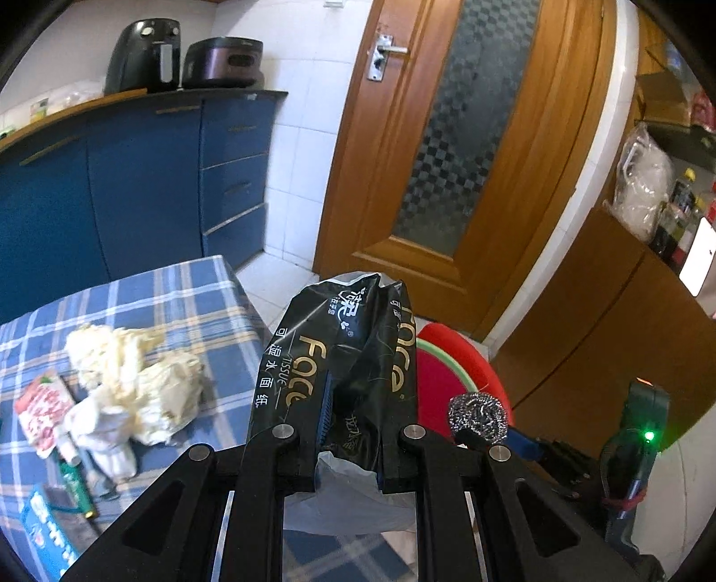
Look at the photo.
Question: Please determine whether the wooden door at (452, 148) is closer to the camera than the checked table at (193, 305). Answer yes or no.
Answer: no

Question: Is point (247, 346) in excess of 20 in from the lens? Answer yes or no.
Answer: no

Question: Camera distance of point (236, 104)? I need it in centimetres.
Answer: 67.1 cm

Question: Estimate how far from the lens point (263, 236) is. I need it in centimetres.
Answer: 125.7 cm

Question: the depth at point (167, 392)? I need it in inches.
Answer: 5.4 in

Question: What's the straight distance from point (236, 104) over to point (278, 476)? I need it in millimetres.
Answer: 1001 mm

